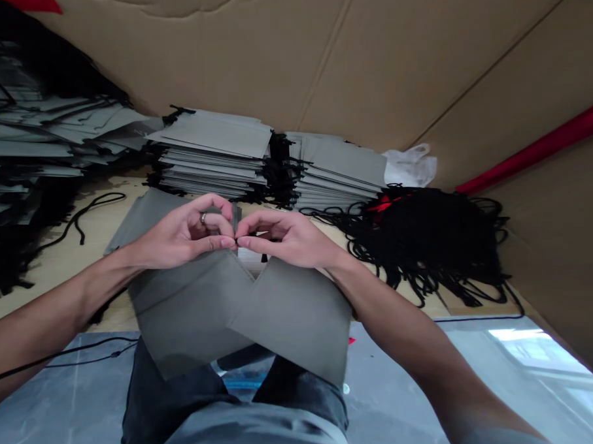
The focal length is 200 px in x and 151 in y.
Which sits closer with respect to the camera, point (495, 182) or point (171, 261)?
point (171, 261)

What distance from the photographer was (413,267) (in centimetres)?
44.8

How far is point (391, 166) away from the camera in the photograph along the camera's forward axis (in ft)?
2.097

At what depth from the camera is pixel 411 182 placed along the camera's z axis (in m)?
0.659

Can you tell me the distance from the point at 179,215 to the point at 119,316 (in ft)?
0.676

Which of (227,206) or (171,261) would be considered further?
(227,206)

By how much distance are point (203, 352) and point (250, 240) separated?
0.601 feet

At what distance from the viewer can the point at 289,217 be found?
239mm

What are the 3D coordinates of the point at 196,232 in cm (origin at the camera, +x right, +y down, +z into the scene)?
(-12.2, 1.7, 23.1)

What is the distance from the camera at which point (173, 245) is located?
188mm

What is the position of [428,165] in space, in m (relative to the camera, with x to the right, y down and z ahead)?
(0.327, -0.193, 0.630)

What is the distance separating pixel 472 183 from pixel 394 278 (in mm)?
308

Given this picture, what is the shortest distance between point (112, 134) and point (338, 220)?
51.5 centimetres

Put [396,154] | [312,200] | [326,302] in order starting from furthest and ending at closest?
[396,154], [312,200], [326,302]

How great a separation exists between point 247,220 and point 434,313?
0.380m

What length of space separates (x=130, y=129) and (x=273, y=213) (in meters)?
0.422

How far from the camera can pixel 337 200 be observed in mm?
485

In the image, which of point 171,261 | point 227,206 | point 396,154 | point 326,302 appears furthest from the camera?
point 396,154

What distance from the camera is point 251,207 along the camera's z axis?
44.3 cm

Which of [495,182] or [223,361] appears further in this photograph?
[223,361]

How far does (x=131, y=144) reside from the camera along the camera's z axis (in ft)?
1.092

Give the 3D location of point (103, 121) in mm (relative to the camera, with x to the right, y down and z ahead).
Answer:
(-328, -234, 289)

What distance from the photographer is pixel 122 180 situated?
14.99 inches
